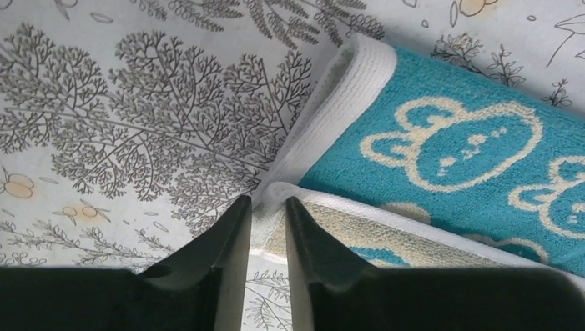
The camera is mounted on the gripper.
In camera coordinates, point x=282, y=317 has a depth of 24cm.
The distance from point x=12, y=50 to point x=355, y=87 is 11cm.
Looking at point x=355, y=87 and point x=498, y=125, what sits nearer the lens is point x=355, y=87.
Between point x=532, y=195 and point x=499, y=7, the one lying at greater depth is point x=532, y=195.
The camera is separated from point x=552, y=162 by 15cm.
